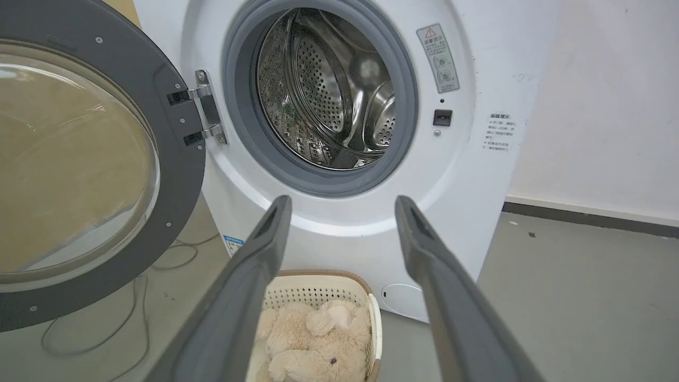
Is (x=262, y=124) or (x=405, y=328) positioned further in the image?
(x=405, y=328)

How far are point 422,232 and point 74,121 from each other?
461mm

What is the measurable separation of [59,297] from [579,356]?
92.9 cm

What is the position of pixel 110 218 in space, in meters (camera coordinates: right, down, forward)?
(-0.358, 0.047, 0.399)

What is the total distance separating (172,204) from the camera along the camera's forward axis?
1.546 ft

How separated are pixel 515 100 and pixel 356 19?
0.21 meters

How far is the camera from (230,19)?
38.9cm

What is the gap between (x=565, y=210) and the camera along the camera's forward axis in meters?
0.80

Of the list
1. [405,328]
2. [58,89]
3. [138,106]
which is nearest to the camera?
[58,89]

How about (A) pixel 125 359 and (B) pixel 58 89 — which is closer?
(B) pixel 58 89

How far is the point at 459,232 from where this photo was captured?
0.41 metres

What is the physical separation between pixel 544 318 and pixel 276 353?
59.4 centimetres

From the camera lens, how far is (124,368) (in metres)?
0.55

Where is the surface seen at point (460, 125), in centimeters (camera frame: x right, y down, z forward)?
(16.1, -8.3, 34.0)

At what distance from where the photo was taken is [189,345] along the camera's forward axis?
0.175 ft

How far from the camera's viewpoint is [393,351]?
0.55 meters

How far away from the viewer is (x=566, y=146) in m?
0.72
